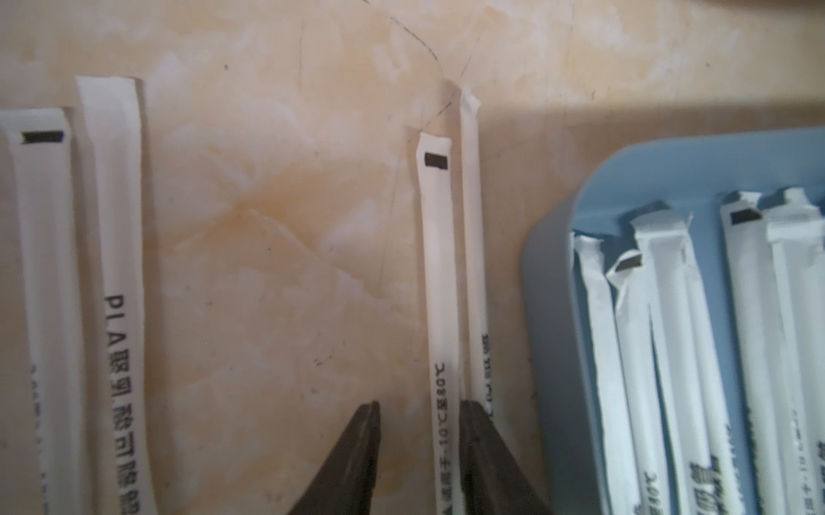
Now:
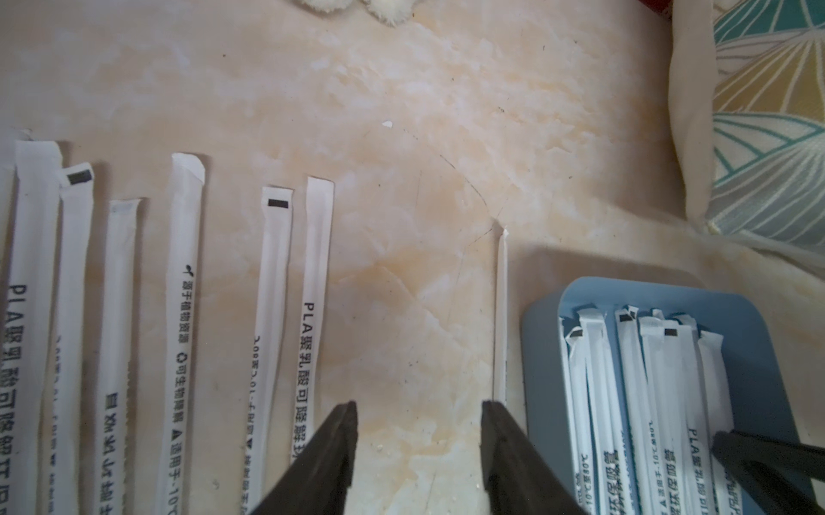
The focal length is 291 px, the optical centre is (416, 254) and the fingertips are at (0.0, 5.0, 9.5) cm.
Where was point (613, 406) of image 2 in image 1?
[710, 383]
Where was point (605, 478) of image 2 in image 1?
[693, 506]
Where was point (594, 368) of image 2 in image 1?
[668, 320]
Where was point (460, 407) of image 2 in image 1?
[414, 417]
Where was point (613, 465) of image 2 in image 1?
[711, 486]
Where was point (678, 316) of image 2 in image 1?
out of view
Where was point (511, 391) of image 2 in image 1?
[501, 379]
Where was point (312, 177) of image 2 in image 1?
[89, 76]
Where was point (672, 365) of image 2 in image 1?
out of view
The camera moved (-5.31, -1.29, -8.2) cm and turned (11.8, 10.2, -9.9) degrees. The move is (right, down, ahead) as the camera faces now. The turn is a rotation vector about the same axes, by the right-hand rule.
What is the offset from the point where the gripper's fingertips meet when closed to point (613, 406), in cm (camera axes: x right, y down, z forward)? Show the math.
In image 1: (710, 383)
Lens distortion: small
With the camera's turn undone = (710, 383) rotated by (-11.8, -10.2, 9.9) degrees = (620, 482)
Parallax in y = 482 - 406 = 76 px
Pixels from centre = 482 - 254 = 228 px
Depth = (focal length * move down - pixels from centre * move ahead) / parallax = (291 * (-1.29) - 228 * (-8.2)) / 76 = (-375.39 - (-1869.6)) / 76 = 1494.21 / 76 = 19.7 cm
Right of the camera ≈ 13.4 cm
Down from the camera ≈ 9.7 cm
From the fingertips = (right, down, depth) - fingertips = (13.4, 9.7, 19.7) - (0.0, 5.0, 9.5) = (13.4, 4.7, 10.2) cm
Between the fingers? no
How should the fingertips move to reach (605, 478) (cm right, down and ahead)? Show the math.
In image 1: (693, 506)
Lens distortion: small
With the camera's turn undone = (693, 506) rotated by (-11.8, -10.2, 9.9) degrees = (605, 632)
Parallax in y = 632 - 478 = 154 px
Pixels from centre = 632 - 254 = 378 px
Depth = (focal length * move down - pixels from centre * move ahead) / parallax = (291 * (-1.29) - 378 * (-8.2)) / 154 = (-375.39 - (-3099.6)) / 154 = 2724.21 / 154 = 17.7 cm
Right of the camera ≈ 11.5 cm
Down from the camera ≈ 12.8 cm
From the fingertips = (right, down, depth) - fingertips = (11.5, 12.8, 17.7) - (0.0, 5.0, 9.5) = (11.5, 7.8, 8.2) cm
Between the fingers? no
